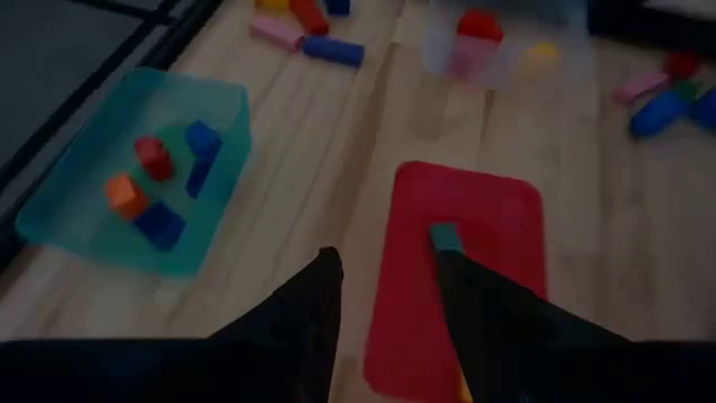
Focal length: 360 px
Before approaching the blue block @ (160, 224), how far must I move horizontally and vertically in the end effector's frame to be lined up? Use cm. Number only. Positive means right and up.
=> [-18.8, -7.0]
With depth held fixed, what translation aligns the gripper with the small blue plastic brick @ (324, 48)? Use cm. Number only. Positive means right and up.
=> [-5.7, 8.5]
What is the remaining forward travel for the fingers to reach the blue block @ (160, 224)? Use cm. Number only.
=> 19.8
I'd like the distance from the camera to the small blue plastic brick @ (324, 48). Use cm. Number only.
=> 45.7
